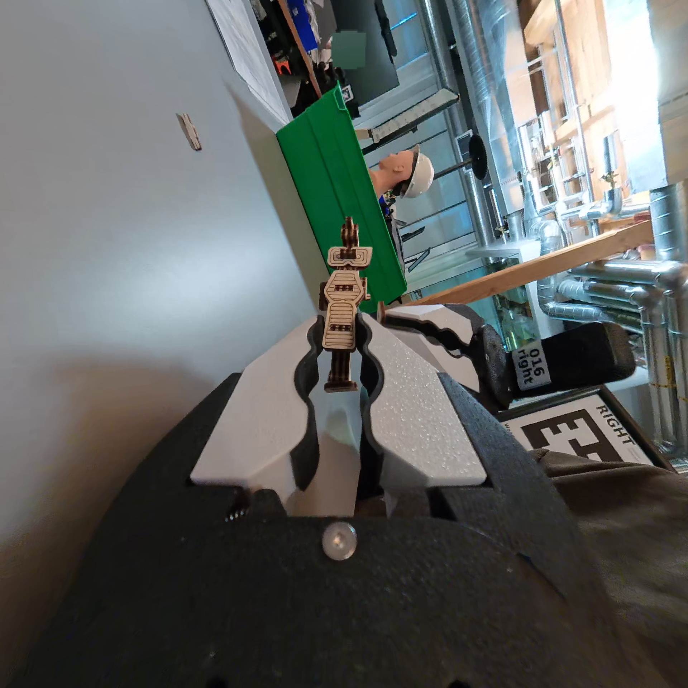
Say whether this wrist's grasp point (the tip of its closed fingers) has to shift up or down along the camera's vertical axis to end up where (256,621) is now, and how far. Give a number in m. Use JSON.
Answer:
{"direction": "down", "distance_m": 0.054}

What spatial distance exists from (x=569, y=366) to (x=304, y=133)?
0.413 m

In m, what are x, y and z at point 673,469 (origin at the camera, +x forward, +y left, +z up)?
(0.585, -0.667, -0.255)

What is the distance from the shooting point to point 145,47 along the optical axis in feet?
0.560

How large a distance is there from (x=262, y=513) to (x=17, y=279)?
0.300ft

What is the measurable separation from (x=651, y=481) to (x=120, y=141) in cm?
45.4

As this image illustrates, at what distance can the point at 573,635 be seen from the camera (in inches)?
1.59

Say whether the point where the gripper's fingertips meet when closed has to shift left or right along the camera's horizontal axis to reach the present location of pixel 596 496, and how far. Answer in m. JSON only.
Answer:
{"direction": "right", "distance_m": 0.233}

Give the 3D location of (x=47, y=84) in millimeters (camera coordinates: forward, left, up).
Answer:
(105, 107, 94)

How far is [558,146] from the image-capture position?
3689 millimetres

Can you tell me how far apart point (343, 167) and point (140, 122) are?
292 mm

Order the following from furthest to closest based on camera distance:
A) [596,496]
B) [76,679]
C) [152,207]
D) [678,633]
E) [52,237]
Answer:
[596,496], [678,633], [152,207], [52,237], [76,679]

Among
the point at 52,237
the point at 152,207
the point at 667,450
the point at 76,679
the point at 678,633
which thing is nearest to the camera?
the point at 76,679

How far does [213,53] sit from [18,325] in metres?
0.335

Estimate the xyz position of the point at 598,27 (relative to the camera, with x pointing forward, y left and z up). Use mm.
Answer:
(2925, -2584, 3212)

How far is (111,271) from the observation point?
10.5cm

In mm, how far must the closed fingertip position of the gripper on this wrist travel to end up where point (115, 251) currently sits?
99

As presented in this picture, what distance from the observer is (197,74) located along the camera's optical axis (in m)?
0.228

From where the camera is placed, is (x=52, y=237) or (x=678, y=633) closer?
(x=52, y=237)

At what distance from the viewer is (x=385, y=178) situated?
1.615 meters

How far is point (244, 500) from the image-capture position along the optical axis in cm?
6.2

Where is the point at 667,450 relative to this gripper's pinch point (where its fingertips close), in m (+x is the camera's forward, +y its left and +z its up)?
(2.258, -2.704, -0.908)

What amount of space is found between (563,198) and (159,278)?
4.715 m

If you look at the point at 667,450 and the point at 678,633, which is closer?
the point at 678,633

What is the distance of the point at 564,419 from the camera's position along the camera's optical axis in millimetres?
690

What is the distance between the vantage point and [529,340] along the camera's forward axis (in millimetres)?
4695

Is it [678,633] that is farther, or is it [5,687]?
[678,633]
